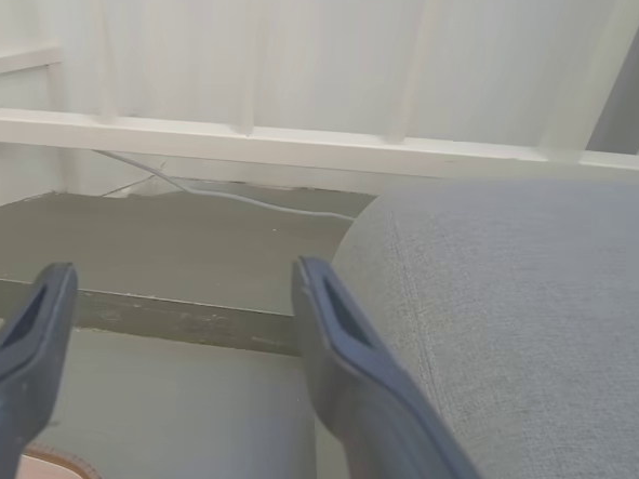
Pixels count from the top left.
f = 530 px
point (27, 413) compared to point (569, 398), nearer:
point (27, 413)
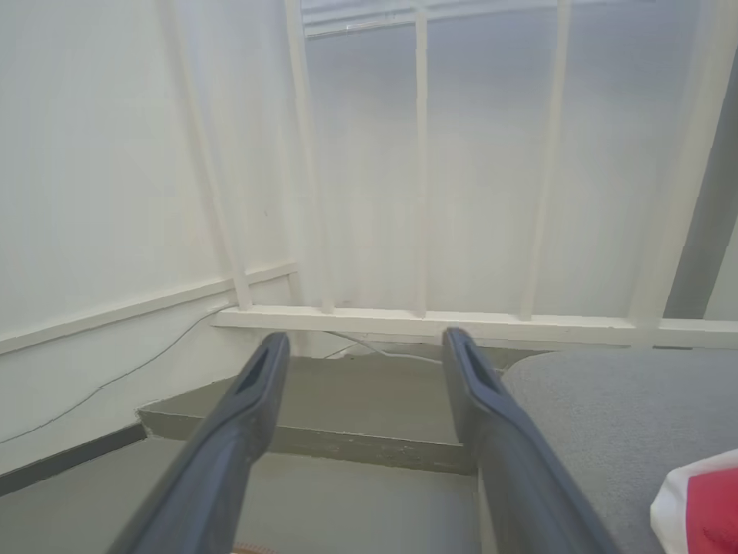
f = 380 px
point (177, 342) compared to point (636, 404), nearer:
point (636, 404)
